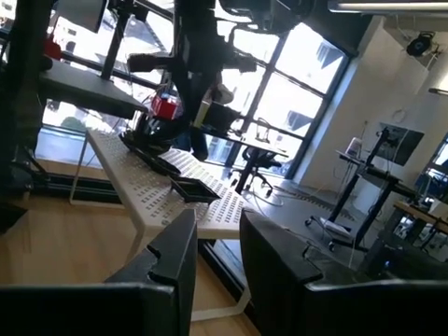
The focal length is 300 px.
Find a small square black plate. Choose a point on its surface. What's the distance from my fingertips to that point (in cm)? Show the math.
Where the fingertips would meet: pixel (222, 220), depth ≈ 10.9 cm
Small square black plate: pixel (196, 192), depth ≈ 43.7 cm
Ahead = object depth - fingertip depth = 43.7 - 10.9 = 32.8 cm
Right of the fingertips ≈ -0.5 cm
Down from the fingertips ≈ 1.6 cm
Total distance = √(ahead² + right² + down²) = √(32.8² + (-0.5)² + 1.6²) = 32.8 cm
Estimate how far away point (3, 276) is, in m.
0.377
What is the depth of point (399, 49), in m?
4.462
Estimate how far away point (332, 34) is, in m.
4.132
